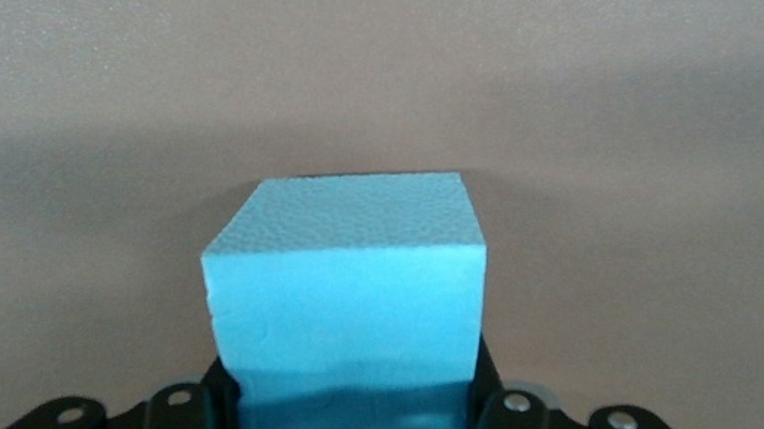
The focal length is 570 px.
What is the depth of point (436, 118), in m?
0.179
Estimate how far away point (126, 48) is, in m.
0.172
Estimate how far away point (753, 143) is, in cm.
18.4
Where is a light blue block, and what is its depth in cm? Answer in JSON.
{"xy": [344, 277], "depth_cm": 12.1}
